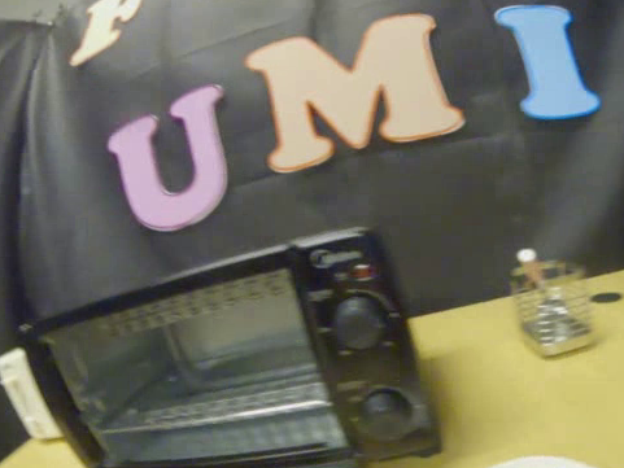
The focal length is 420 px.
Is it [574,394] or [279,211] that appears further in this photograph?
[279,211]

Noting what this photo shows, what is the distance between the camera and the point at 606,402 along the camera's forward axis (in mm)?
273

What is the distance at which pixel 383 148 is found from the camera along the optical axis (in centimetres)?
74.8

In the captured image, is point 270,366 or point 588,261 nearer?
point 270,366

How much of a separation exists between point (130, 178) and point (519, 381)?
869 millimetres

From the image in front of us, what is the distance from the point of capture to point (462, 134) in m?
0.719

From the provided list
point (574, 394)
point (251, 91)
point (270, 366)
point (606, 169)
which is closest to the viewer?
point (574, 394)

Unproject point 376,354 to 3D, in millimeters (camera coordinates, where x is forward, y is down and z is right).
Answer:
(269, 91, 41)

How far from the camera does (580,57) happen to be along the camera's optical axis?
2.155 feet

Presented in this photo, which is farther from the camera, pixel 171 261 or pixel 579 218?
pixel 171 261

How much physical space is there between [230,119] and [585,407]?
31.31 inches

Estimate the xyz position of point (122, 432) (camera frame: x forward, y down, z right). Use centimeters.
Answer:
(34.2, 19.4, -20.1)

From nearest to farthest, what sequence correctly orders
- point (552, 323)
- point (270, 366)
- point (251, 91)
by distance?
point (552, 323)
point (270, 366)
point (251, 91)

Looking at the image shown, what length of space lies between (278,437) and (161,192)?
0.685 metres

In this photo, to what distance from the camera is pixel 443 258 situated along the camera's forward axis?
2.419 ft

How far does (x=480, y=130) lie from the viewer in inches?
27.98

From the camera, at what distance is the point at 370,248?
268 mm

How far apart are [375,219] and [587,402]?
0.526 meters

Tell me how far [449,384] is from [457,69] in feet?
2.083

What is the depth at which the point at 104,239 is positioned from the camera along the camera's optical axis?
2.960 ft

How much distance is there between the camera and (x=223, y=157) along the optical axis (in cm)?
82.0

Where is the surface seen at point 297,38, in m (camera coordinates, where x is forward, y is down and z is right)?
(0.777, -0.453, -0.065)

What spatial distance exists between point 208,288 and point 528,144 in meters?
0.648
